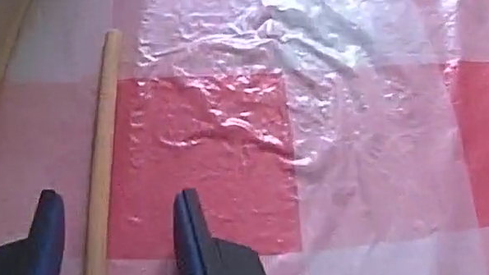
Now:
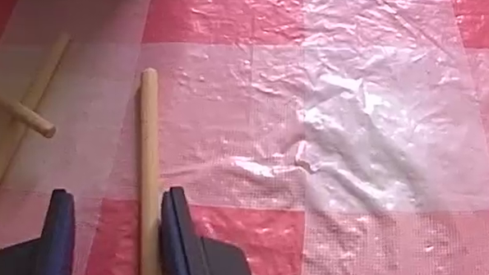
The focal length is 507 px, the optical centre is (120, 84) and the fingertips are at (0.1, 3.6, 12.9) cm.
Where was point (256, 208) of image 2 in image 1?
[241, 73]
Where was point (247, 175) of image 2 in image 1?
[229, 48]
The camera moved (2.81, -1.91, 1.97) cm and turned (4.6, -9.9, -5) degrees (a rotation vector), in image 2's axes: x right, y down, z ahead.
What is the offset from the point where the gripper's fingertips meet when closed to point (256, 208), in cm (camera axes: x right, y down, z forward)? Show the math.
In image 1: (241, 73)
Lens distortion: small
Corrected for the turn = (241, 73) rotated by (-4.6, 9.9, 5) degrees = (338, 130)
Parallax in x = 338 - 256 = 82 px
Pixels from centre = 338 - 120 = 218 px
Depth = (focal length * move right - pixels from centre * move ahead) / parallax = (507 * 2.81 - 218 * 1.97) / 82 = (1424.67 - 429.46) / 82 = 995.21 / 82 = 12.1 cm
Right of the camera: about 3.4 cm
Down from the camera: about 3.1 cm
Offset = (right, down, depth) - fingertips = (3.4, 3.1, 12.1) - (0.1, 3.6, 12.9) = (3.3, -0.5, -0.8) cm
Between the fingers? maybe
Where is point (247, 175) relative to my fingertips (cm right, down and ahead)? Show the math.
In image 1: (229, 48)
Lens distortion: small
Corrected for the turn = (229, 48) rotated by (-4.6, 9.9, 5) degrees = (326, 102)
Parallax in x = 326 - 247 = 79 px
Pixels from centre = 326 - 120 = 206 px
Depth = (focal length * move right - pixels from centre * move ahead) / parallax = (507 * 2.81 - 206 * 1.97) / 79 = (1424.67 - 405.82) / 79 = 1018.85 / 79 = 12.9 cm
Right of the camera = (x - centre x) * depth / focal length = (247 - 120) * 12.9 / 507 = 3.2 cm
Down from the camera = (y - centre y) * depth / focal length = (175 - 84) * 12.9 / 507 = 2.3 cm
Offset = (right, down, depth) - fingertips = (3.2, 2.3, 12.9) - (0.1, 3.6, 12.9) = (3.1, -1.3, 0.0) cm
Between the fingers? maybe
